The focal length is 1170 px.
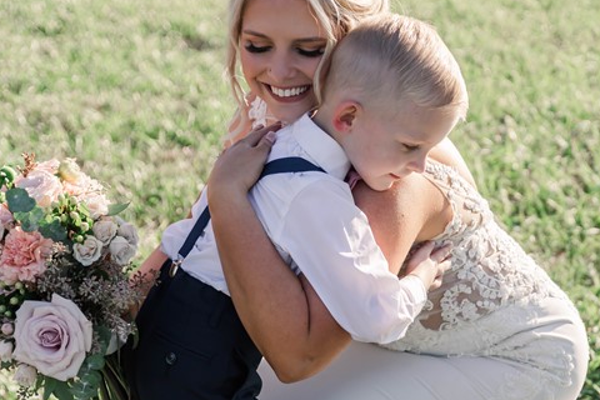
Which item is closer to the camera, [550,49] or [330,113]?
[330,113]

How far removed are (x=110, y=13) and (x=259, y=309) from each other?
621 cm

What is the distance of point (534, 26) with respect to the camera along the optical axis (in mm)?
8274

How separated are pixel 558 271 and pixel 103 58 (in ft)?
12.5

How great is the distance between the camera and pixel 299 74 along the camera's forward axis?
327 cm

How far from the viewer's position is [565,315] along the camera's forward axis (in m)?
3.52

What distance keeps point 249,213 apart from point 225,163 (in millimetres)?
182

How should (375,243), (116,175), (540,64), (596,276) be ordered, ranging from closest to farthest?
(375,243), (596,276), (116,175), (540,64)

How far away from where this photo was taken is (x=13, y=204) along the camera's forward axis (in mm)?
2961

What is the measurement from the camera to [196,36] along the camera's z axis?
837 centimetres

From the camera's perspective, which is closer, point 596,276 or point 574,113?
point 596,276

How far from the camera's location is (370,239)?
9.29 ft

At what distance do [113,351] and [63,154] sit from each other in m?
3.78

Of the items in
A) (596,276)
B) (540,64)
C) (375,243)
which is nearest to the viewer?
(375,243)

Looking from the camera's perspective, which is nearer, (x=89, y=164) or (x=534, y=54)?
(x=89, y=164)

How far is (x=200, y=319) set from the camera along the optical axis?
9.87 feet

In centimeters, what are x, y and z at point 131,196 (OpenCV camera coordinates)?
(-85, -1, 612)

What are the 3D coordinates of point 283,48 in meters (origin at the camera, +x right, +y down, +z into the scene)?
(-0.04, -0.42, 3.27)

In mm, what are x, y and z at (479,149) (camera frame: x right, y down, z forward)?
(988, -281, 6434)

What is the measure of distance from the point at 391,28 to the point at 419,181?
45 centimetres

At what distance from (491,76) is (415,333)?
14.0ft

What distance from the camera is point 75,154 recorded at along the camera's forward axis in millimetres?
6616

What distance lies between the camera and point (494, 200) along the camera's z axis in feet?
19.3
